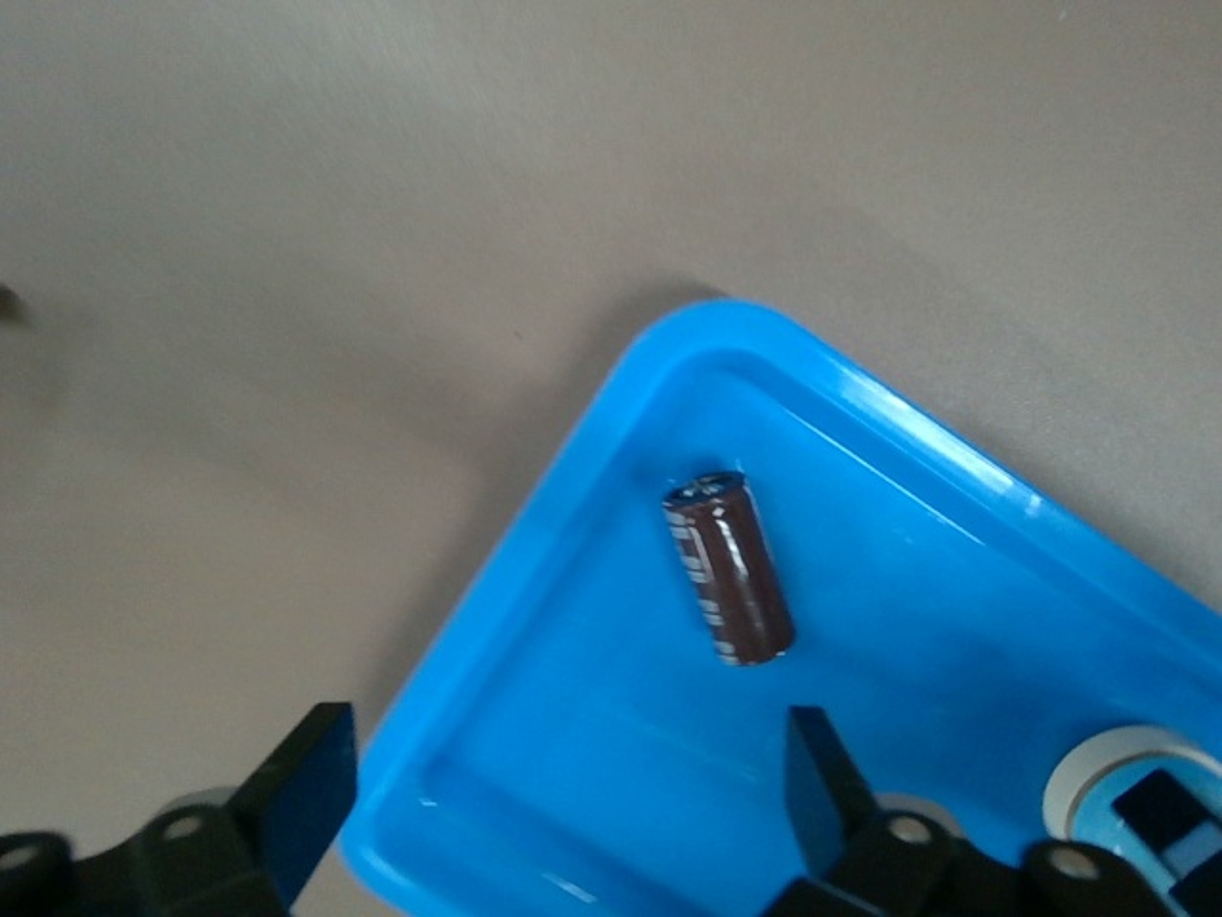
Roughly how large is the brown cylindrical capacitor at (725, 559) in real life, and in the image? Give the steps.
Actual size ≈ 6.5 cm
Edge pixels: (699, 479), (761, 664)
Size in the image = sqrt((761 - 699)^2 + (664 - 479)^2) = 195 px
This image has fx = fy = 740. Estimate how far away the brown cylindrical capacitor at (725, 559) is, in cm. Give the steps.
Depth = focal length * actual size / size in the image = 740 * 6.5 / 195 = 24.7 cm
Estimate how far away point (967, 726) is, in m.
0.280
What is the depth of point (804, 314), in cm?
24.9
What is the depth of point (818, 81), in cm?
23.2
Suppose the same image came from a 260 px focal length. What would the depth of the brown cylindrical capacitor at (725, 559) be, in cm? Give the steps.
Depth = focal length * actual size / size in the image = 260 * 6.5 / 195 = 8.7 cm
